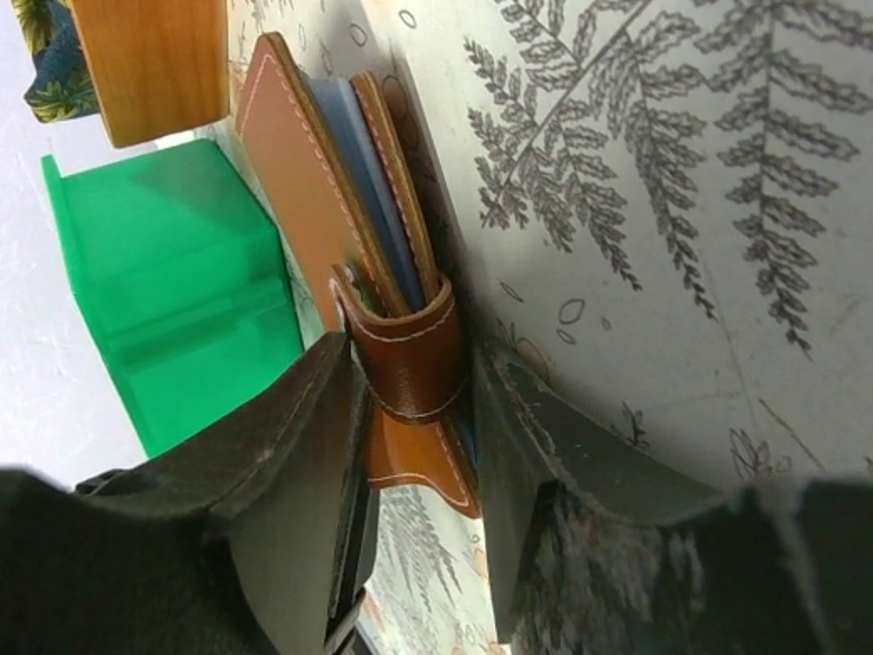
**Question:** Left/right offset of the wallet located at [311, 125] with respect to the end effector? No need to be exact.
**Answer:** Left by 2 centimeters

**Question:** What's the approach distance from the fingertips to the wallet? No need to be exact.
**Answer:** Approximately 3 centimeters

